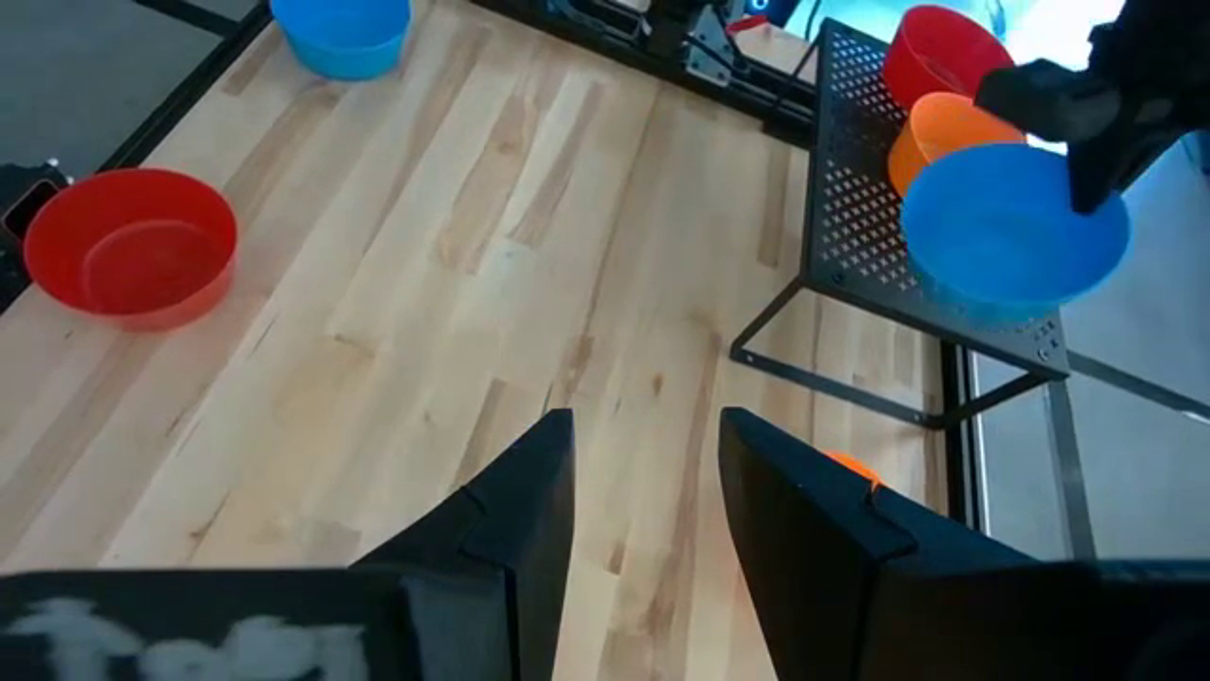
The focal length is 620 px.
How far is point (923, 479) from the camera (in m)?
0.538
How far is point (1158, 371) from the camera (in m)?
1.999
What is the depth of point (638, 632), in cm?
42.0
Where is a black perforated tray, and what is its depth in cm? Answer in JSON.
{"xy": [859, 271], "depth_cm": 44.1}
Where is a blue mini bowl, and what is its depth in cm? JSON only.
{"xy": [1010, 254], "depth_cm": 39.3}
